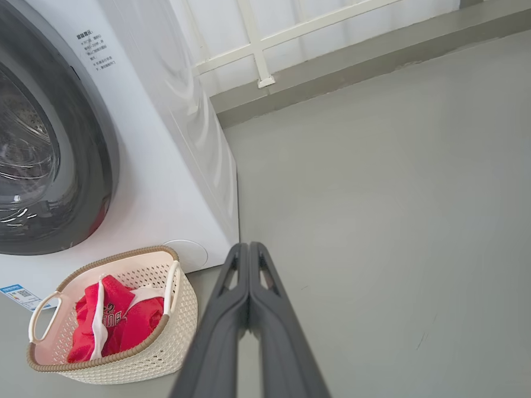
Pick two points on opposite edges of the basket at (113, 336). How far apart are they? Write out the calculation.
Actual size ≈ 26.4 cm
Edge pixels: (97, 261), (124, 383)
Apparent size = sqrt((124 - 97)^2 + (383 - 261)^2) = 125 px
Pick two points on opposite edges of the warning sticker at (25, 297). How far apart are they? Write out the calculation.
Actual size ≈ 8.4 cm
Edge pixels: (8, 286), (36, 305)
Apparent size = sqrt((36 - 8)^2 + (305 - 286)^2) = 34 px
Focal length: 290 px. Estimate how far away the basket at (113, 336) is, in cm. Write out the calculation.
Depth = focal length * actual size / apparent size = 290 * 26.4 / 125 = 61.2 cm
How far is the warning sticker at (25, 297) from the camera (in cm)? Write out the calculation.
Depth = focal length * actual size / apparent size = 290 * 8.4 / 34 = 71.6 cm
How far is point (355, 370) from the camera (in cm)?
45.9
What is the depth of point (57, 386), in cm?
63.6
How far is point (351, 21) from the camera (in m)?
1.28
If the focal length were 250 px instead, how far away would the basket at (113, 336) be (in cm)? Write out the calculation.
Depth = focal length * actual size / apparent size = 250 * 26.4 / 125 = 52.8 cm
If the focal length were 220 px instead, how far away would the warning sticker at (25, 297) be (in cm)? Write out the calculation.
Depth = focal length * actual size / apparent size = 220 * 8.4 / 34 = 54.4 cm
